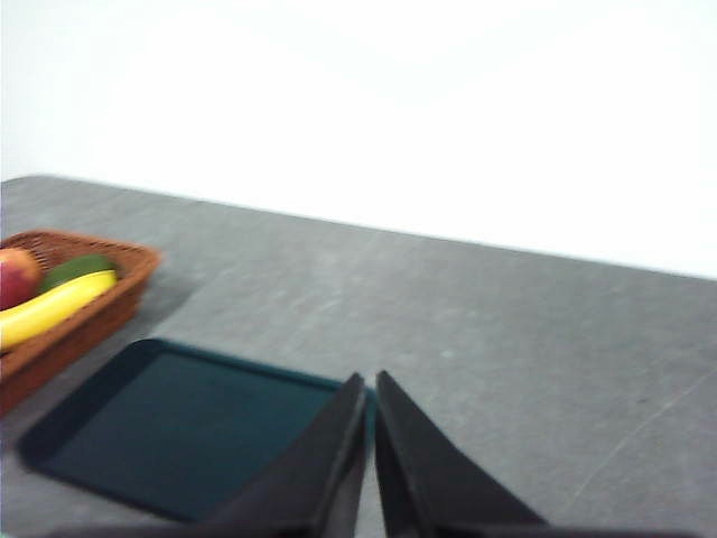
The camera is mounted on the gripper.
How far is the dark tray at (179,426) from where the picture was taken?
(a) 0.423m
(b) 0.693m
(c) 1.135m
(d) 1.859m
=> a
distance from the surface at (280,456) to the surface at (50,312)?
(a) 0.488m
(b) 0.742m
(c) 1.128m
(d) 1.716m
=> a
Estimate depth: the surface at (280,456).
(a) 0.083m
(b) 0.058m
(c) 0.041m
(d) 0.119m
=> a
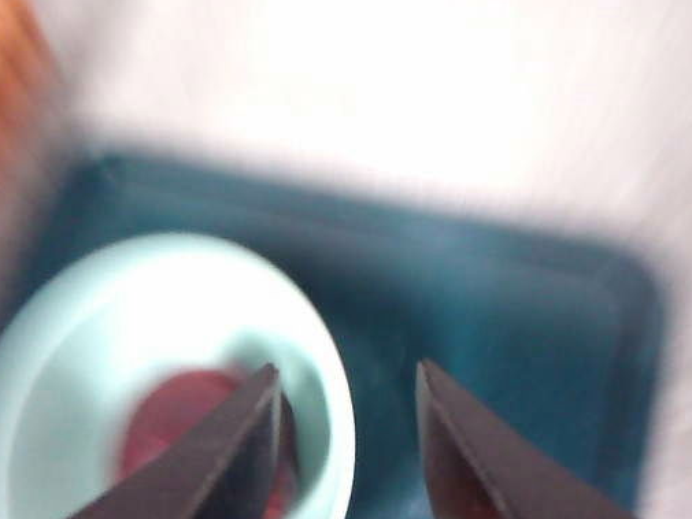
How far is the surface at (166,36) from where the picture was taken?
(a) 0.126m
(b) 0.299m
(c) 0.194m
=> b
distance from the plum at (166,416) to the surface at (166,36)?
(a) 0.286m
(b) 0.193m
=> b
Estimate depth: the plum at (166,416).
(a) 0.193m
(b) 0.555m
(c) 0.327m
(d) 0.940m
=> a
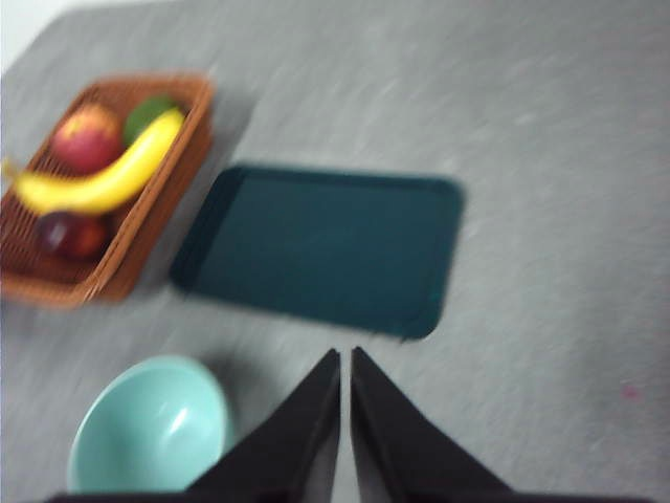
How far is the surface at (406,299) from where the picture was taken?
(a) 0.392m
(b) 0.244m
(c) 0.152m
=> a
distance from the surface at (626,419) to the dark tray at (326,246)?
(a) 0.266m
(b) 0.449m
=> a
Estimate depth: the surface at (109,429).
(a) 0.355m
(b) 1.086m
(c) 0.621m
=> a
